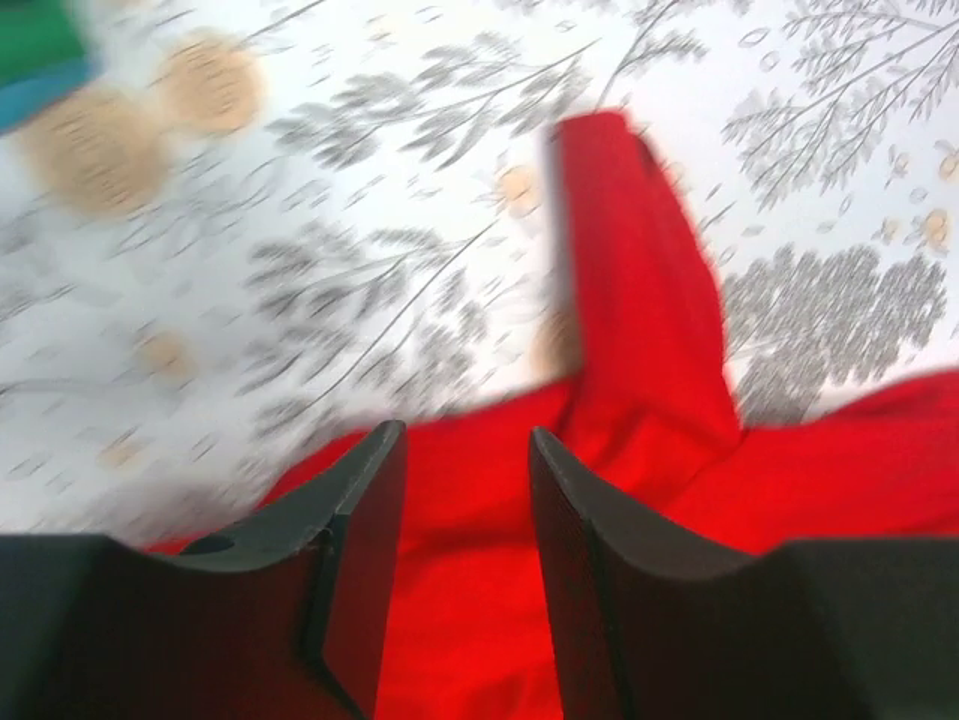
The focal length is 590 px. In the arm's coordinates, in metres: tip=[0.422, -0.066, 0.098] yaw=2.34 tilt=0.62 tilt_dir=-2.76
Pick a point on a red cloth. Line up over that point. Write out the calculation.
Red cloth: at (648, 416)
Going straight down, the gripper lands at: (409, 348)
Error right in the image: about 0.090 m
Error up in the image: about -0.028 m
Image right, in the arm's axes = (cos(yaw), sin(yaw)) = (cos(2.34), sin(2.34)) = (-0.696, 0.718)
Image up, in the arm's axes = (-sin(yaw), cos(yaw)) = (-0.718, -0.696)
Move = error right * image right + error up * image up = 0.090 * (-0.696, 0.718) + (-0.028) * (-0.718, -0.696) = (-0.043, 0.084) m
Goal = tip + move = (0.422, -0.066) + (-0.043, 0.084) = (0.379, 0.018) m
Length of the move = sqrt((-0.043)^2 + 0.084^2) = 0.094 m
Lined up already (within 0.02 m)? 0.094 >= 0.02, so no
